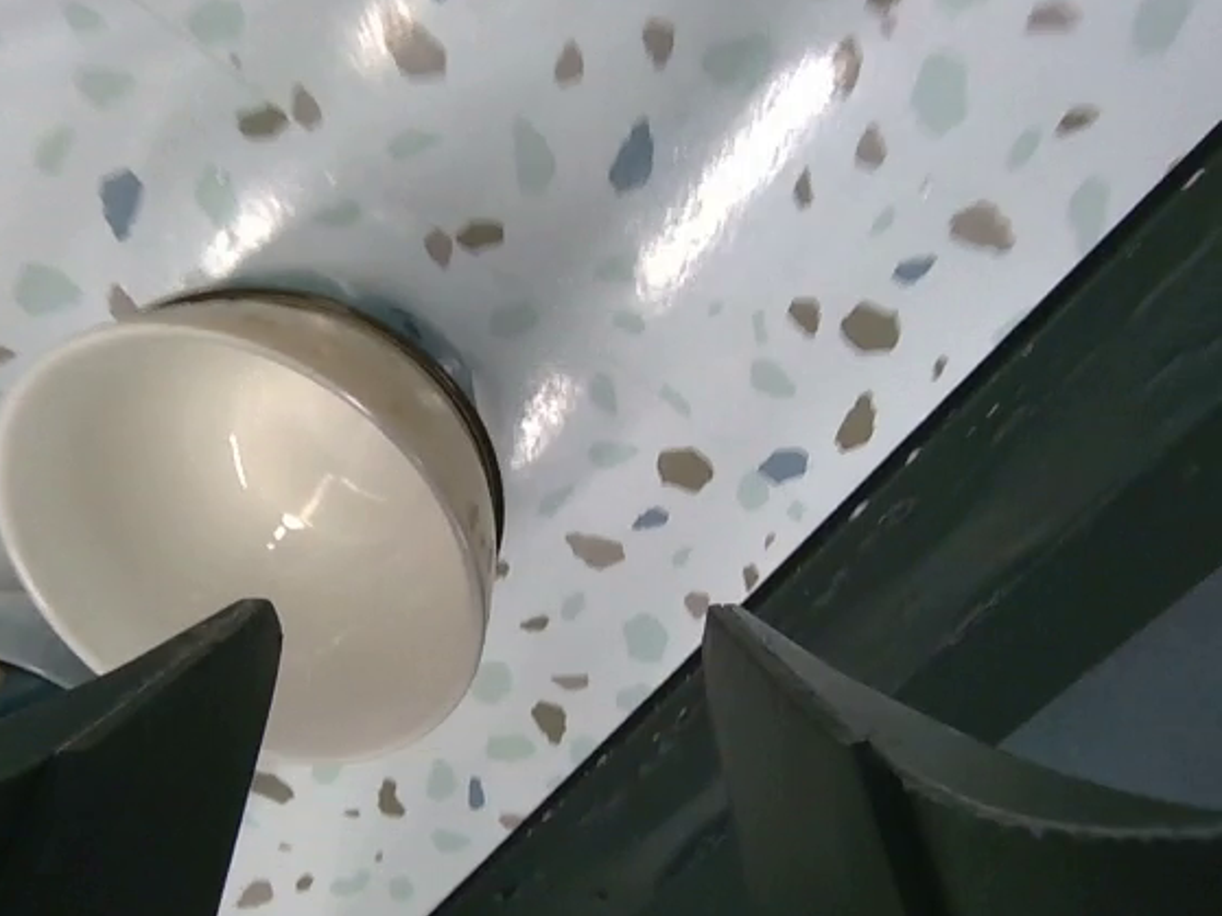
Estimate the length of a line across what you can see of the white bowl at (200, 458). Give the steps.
Physical size ≈ 10.9 cm
Edge pixels: (7, 395), (485, 611)
Size in pixels = √((485 − 7)² + (611 − 395)²) = 525 px
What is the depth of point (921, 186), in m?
0.24
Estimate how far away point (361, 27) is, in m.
0.22
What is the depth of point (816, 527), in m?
0.28
